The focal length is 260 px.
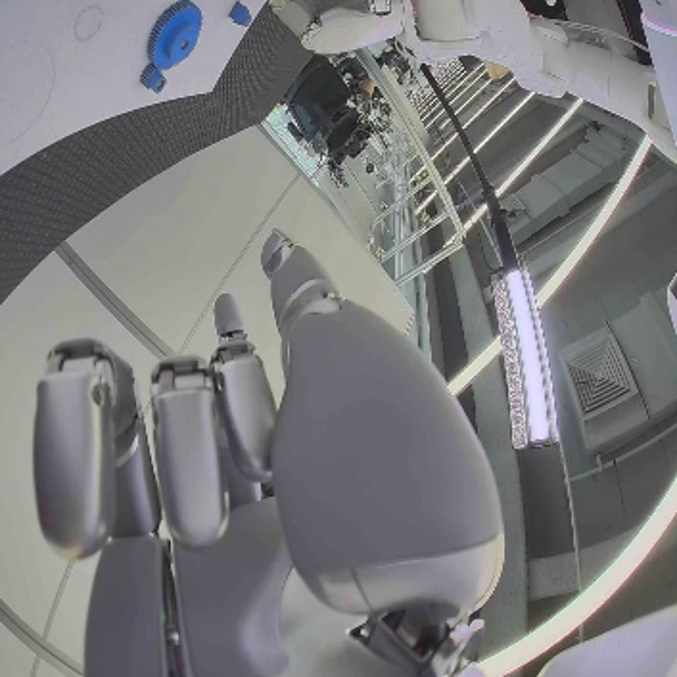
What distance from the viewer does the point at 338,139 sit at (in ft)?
5.901

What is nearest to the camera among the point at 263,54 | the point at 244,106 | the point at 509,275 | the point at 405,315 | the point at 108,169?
the point at 108,169

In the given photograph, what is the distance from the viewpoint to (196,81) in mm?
233

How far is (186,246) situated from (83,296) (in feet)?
1.394

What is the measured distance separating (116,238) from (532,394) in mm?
1258

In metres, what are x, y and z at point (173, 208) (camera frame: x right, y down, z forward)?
(-0.619, -0.406, 0.812)

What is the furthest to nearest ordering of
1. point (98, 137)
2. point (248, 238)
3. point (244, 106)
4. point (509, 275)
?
point (248, 238) > point (509, 275) > point (244, 106) > point (98, 137)

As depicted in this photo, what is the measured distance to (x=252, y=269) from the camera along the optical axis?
1154mm

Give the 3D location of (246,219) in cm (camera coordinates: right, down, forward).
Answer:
(-42.1, -44.9, 111.1)

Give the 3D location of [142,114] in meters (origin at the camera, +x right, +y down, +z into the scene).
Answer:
(-0.209, -0.203, 0.192)

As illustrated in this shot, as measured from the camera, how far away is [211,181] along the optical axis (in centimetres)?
94.1

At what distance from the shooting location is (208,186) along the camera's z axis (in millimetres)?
929

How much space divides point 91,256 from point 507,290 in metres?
1.232

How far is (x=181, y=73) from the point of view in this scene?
0.196m

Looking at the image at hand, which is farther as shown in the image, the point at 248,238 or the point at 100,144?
the point at 248,238

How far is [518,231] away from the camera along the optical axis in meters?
2.968

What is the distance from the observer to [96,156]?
16.6cm

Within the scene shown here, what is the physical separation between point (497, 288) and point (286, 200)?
3.484 ft

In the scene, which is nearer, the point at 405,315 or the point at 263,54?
the point at 263,54

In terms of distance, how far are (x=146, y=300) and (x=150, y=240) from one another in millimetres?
176

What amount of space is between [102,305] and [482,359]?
189.2 centimetres

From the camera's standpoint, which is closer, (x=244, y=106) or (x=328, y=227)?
(x=244, y=106)

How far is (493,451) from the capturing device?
6.570 ft
